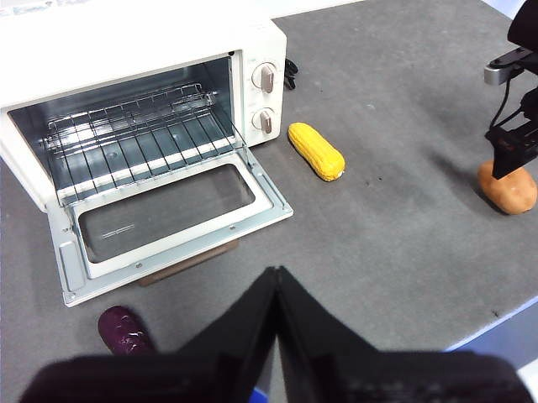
- If the hand keeps moving straight where it points, how far until the fingertips are level with the purple vegetable (cm)? A rough figure will do. Spell it out.
- Twenty-four centimetres.
- If you want to line up with the purple vegetable, is it a left or a right move?
- Left.
